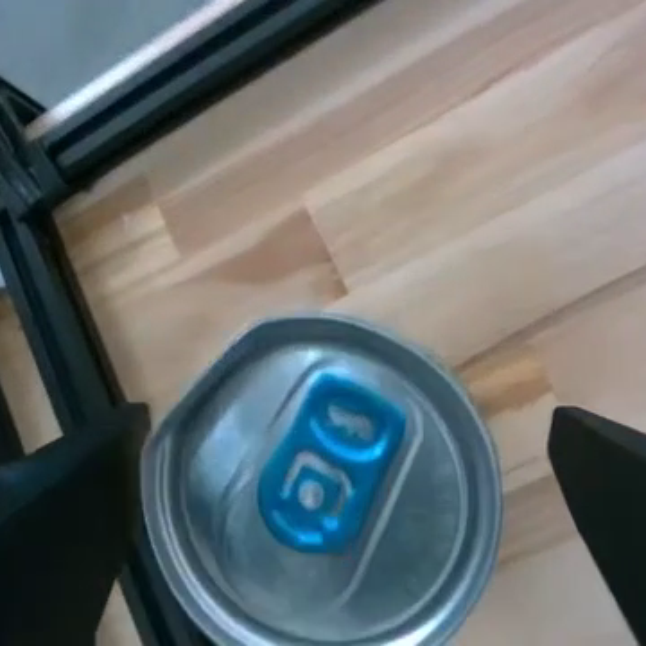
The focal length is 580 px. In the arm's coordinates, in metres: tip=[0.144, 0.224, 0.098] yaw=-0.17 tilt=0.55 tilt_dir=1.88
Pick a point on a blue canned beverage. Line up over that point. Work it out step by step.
Blue canned beverage: at (322, 483)
Going straight down, the gripper lands at: (352, 429)
Offset right in the image ≈ 0.001 m
Offset up in the image ≈ -0.007 m
Image right, in the arm's axes = (cos(yaw), sin(yaw)) = (cos(-0.17), sin(-0.17)) = (0.986, -0.169)
Image up, in the arm's axes = (-sin(yaw), cos(yaw)) = (0.169, 0.986)
Move = offset right × image right + offset up × image up = 0.001 × (0.986, -0.169) + (-0.007) × (0.169, 0.986) = (0.000, -0.007) m
Goal = tip + move = (0.144, 0.224) + (0.000, -0.007) = (0.144, 0.217) m
Distance to move = √(0.000² + (-0.007)²) = 0.007 m
Already lined up (within 0.02 m)? 0.007 < 0.02, so yes
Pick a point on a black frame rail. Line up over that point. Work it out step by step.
Black frame rail: at (43, 307)
Going straight down, the gripper lands at: (352, 429)
Offset right in the image ≈ -0.141 m
Offset up in the image ≈ 0.044 m
Image right, in the arm's axes = (cos(yaw), sin(yaw)) = (cos(-0.17), sin(-0.17)) = (0.986, -0.169)
Image up, in the arm's axes = (-sin(yaw), cos(yaw)) = (0.169, 0.986)
Move = offset right × image right + offset up × image up = -0.141 × (0.986, -0.169) + 0.044 × (0.169, 0.986) = (-0.132, 0.067) m
Goal = tip + move = (0.144, 0.224) + (-0.132, 0.067) = (0.012, 0.291) m
Distance to move = √((-0.132)² + 0.067²) = 0.148 m
Already lined up (within 0.02 m)? 0.148 ≥ 0.02, so no
